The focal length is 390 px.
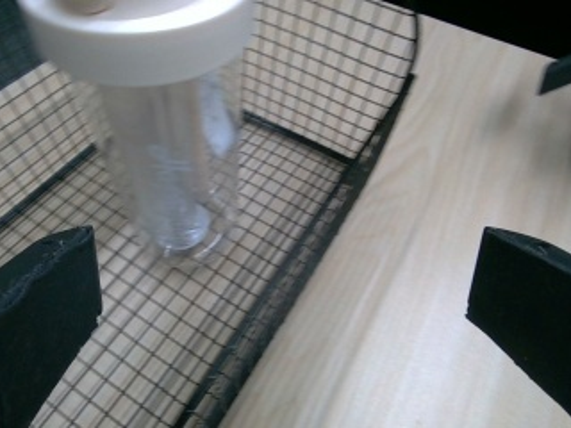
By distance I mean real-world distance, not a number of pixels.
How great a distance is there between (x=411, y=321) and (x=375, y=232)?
0.070 metres

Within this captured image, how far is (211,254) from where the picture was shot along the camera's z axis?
0.844 ft

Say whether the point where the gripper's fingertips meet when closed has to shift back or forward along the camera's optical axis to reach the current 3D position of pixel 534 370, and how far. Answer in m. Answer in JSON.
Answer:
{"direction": "back", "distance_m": 0.035}

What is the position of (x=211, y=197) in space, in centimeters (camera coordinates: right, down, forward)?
(-4.0, -0.9, 20.6)

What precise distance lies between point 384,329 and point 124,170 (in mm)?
190

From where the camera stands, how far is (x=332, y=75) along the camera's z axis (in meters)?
0.406

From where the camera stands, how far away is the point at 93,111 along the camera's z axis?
149 millimetres

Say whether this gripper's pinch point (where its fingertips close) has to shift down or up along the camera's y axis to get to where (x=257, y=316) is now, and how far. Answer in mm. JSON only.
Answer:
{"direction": "down", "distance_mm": 60}

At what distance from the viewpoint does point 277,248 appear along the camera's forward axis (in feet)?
0.932

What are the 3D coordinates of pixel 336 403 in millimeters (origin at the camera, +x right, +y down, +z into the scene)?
(29, 112, 231)

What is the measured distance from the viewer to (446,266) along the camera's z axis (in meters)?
0.292

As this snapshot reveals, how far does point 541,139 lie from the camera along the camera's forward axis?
375 mm

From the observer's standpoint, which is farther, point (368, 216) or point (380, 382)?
point (368, 216)

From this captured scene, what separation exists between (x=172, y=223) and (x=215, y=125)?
0.071 metres

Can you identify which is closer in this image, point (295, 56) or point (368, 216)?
point (368, 216)

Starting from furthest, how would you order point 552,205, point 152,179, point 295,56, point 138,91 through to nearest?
1. point 295,56
2. point 552,205
3. point 152,179
4. point 138,91

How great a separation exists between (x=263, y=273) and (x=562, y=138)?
0.311 metres

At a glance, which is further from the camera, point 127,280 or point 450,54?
point 450,54

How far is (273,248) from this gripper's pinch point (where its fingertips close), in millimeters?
171

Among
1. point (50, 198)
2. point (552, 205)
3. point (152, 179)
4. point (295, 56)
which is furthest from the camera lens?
point (295, 56)

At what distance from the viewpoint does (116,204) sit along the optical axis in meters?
0.291

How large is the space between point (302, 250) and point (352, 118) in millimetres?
153

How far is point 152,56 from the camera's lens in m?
0.121

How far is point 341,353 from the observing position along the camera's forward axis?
24.8 cm

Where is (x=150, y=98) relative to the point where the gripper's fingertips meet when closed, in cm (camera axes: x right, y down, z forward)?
(-4.9, -5.0, 2.6)

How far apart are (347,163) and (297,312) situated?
0.137 metres

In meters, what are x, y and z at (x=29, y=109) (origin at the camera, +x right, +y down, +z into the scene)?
(-0.224, -0.091, 0.317)
